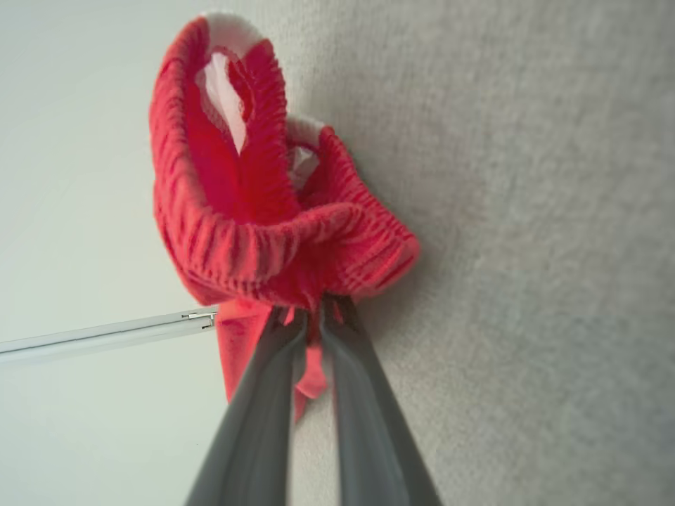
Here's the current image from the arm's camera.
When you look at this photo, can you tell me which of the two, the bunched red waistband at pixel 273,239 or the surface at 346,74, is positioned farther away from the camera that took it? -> The surface at 346,74.
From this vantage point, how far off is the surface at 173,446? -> 0.974 meters.
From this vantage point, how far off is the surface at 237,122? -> 0.106 meters.
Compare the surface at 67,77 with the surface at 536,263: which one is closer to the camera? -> The surface at 536,263.
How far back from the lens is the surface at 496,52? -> 0.070 meters.
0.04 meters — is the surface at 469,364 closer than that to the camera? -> Nope.
